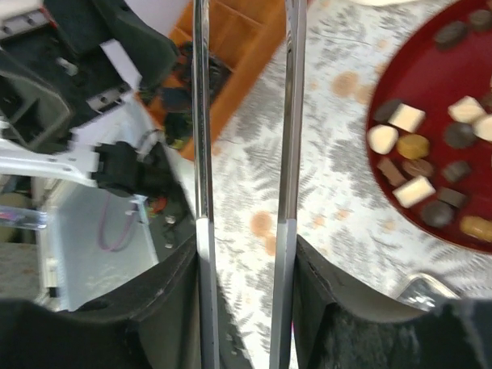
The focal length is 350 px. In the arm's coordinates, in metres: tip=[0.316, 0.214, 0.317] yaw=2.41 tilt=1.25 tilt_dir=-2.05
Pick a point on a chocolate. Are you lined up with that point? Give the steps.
Chocolate: at (437, 213)
Where the gripper would land, going straight down: (418, 277)
Offset right in the image ≈ 0.032 m
Offset up in the image ≈ 0.063 m
Image right, in the arm's axes = (cos(yaw), sin(yaw)) = (cos(2.41), sin(2.41)) = (-0.744, 0.668)
Image up, in the arm's axes = (-sin(yaw), cos(yaw)) = (-0.668, -0.744)
Move = offset right · image right + offset up · image up = 0.032 · (-0.744, 0.668) + 0.063 · (-0.668, -0.744) = (-0.066, -0.025) m
Target = tip + move = (0.316, 0.214) + (-0.066, -0.025) = (0.250, 0.189) m
Length of the move = √((-0.066)² + (-0.025)²) = 0.071 m
Lined up (within 0.02 m)? 0.071 ≥ 0.02, so no
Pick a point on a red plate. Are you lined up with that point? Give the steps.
Red plate: at (430, 77)
Where the gripper would land, going straight down: (418, 277)
Offset right in the image ≈ 0.047 m
Offset up in the image ≈ 0.234 m
Image right, in the arm's axes = (cos(yaw), sin(yaw)) = (cos(2.41), sin(2.41)) = (-0.744, 0.668)
Image up, in the arm's axes = (-sin(yaw), cos(yaw)) = (-0.668, -0.744)
Move = offset right · image right + offset up · image up = 0.047 · (-0.744, 0.668) + 0.234 · (-0.668, -0.744) = (-0.191, -0.143) m
Target = tip + move = (0.316, 0.214) + (-0.191, -0.143) = (0.125, 0.071) m
Length of the move = √((-0.191)² + (-0.143)²) = 0.239 m
Lined up (within 0.02 m)? 0.239 ≥ 0.02, so no
